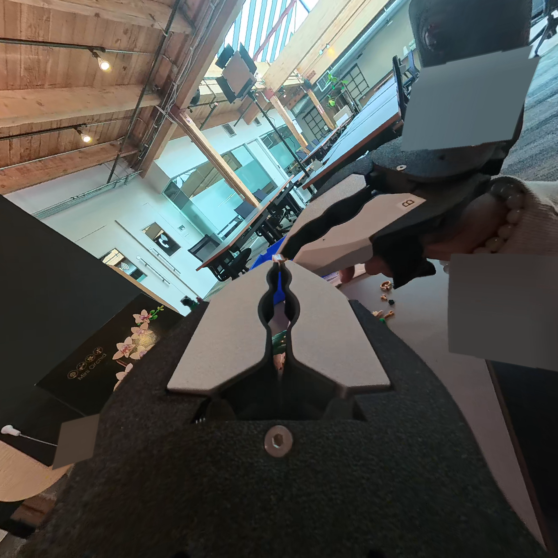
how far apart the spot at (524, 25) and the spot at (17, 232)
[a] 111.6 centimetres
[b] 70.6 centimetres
b
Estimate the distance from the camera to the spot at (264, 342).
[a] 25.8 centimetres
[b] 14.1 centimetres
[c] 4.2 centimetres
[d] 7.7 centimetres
d
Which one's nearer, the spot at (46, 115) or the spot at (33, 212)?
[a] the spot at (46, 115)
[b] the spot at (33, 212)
a
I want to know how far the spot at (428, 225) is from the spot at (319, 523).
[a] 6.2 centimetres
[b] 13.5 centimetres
b
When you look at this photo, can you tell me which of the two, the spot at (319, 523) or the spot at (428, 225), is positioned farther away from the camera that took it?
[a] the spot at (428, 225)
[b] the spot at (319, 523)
a
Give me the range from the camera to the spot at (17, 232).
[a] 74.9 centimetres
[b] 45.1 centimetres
b
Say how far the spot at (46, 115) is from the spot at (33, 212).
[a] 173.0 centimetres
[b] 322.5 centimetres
a
